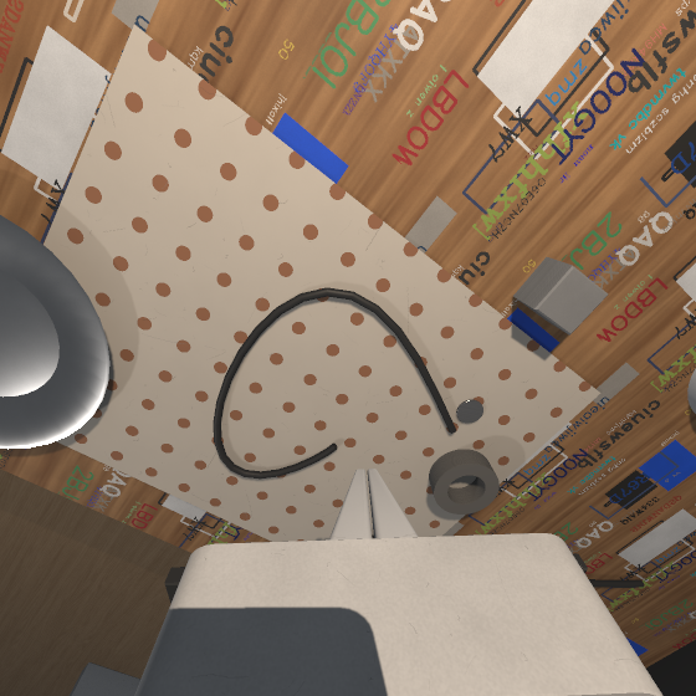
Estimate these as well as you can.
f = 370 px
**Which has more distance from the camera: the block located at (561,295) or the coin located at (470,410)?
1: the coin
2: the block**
1

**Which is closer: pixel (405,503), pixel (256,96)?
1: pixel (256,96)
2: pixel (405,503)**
1

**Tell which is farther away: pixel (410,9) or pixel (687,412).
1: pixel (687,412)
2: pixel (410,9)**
1

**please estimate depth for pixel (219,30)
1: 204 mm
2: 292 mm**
1

